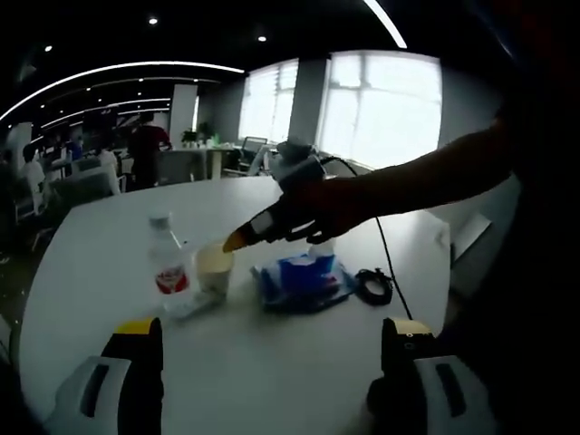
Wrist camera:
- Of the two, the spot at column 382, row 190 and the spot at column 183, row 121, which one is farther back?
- the spot at column 183, row 121
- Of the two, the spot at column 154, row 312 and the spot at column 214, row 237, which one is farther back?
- the spot at column 214, row 237
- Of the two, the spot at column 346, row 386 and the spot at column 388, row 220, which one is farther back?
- the spot at column 388, row 220
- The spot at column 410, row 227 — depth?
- approximately 71.0 centimeters
